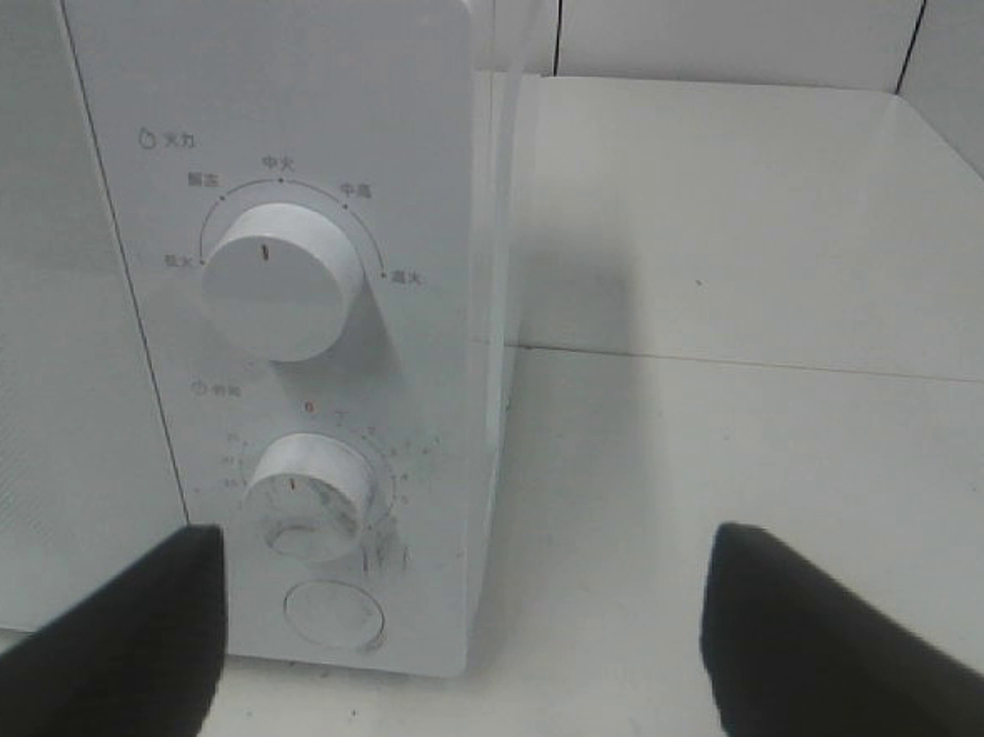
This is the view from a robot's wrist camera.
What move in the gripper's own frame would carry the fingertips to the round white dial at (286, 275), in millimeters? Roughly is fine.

left by 42 millimetres, up by 22 millimetres, forward by 94 millimetres

